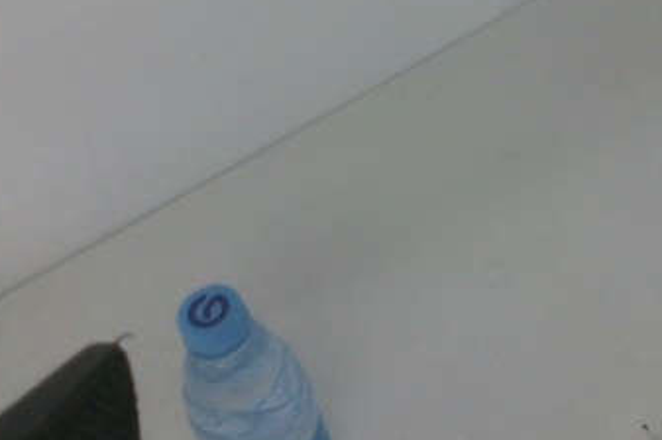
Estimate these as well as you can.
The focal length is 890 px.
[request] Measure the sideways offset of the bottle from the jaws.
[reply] 0.064 metres left.
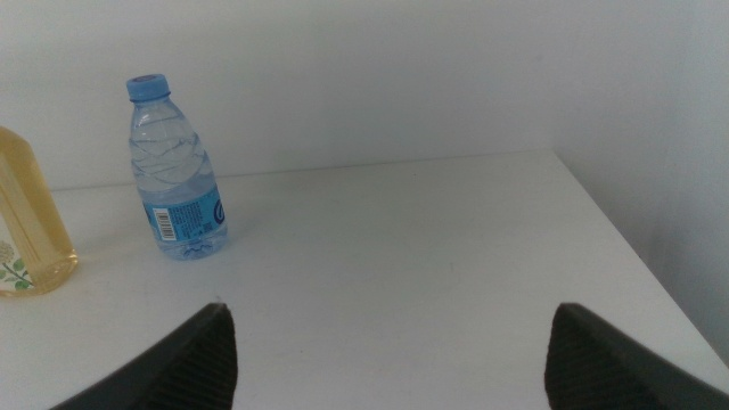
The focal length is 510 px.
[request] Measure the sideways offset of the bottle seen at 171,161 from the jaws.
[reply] 0.171 metres left.
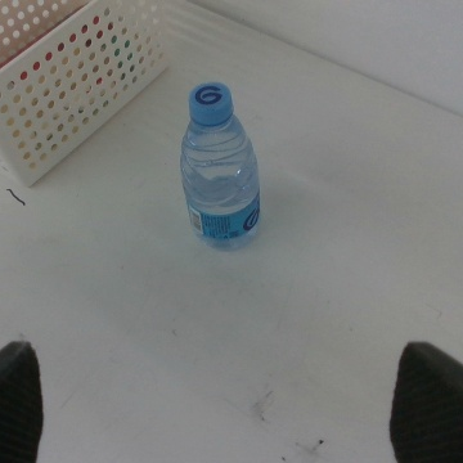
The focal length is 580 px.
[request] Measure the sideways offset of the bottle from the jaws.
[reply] 0.018 metres right.
